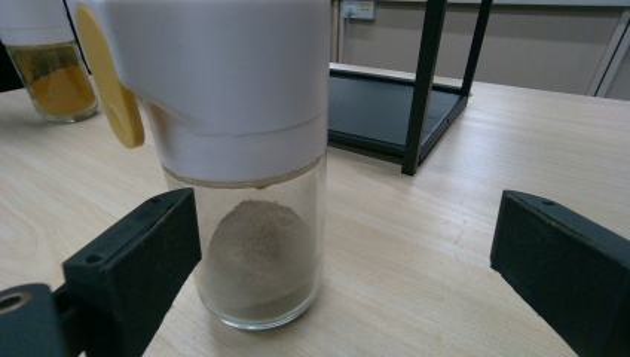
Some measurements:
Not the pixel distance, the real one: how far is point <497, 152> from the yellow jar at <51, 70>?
It comes to 0.410 metres.
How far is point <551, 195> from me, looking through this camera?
Point <551, 195> sits about 0.222 metres away.
